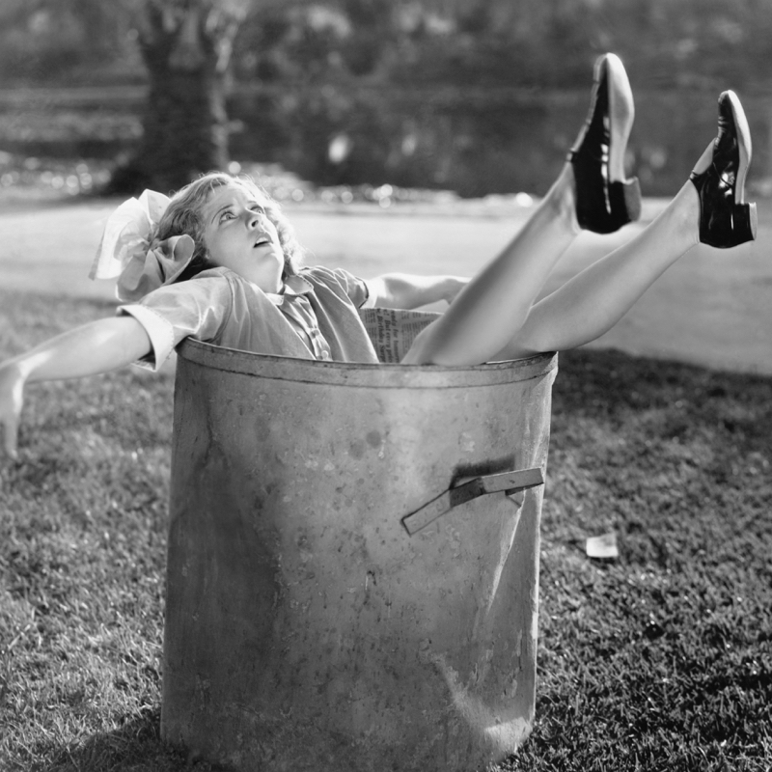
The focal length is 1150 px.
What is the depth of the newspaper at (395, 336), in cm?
265.4
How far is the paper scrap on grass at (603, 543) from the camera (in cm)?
330.5
